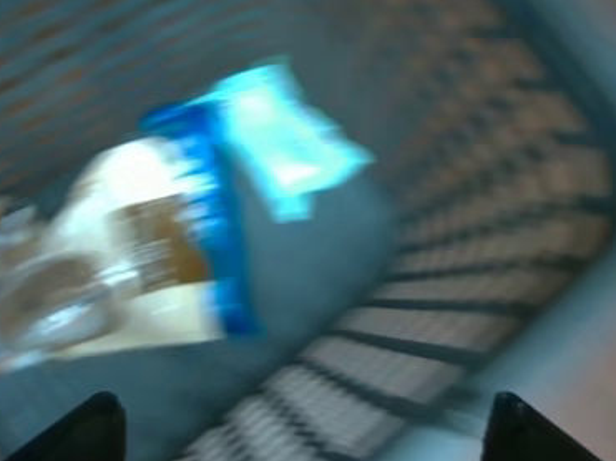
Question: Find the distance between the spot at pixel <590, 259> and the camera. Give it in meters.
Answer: ~0.233 m

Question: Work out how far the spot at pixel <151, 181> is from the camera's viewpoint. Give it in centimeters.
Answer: ~44.1 cm

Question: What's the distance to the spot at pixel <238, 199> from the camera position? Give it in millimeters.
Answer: ~454 mm

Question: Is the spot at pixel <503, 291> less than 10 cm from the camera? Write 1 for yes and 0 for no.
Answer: 0

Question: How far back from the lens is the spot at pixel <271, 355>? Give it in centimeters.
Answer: ~43.9 cm

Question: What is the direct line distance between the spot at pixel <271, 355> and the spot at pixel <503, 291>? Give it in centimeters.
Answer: ~22.8 cm

